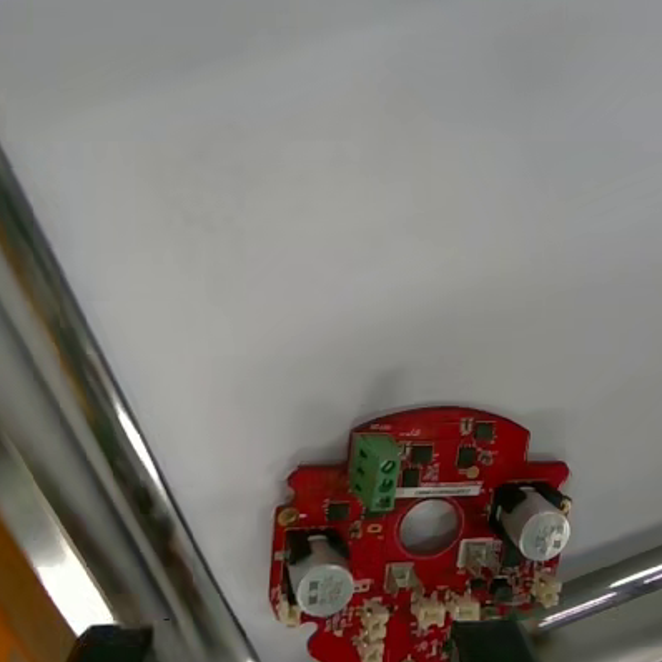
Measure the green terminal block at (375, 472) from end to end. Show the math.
Actual span ~ 2.0 cm
Edges: (375, 434), (375, 511)
Apparent span = 511 - 434 = 77 px
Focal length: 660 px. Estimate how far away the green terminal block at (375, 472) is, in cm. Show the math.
Distance = focal length * actual span / apparent span = 660 * 2.0 / 77 = 17.1 cm
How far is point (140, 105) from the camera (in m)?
0.14
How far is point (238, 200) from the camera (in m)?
0.15
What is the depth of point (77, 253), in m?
0.14
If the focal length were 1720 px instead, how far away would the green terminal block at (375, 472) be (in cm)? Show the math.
Distance = focal length * actual span / apparent span = 1720 * 2.0 / 77 = 44.7 cm
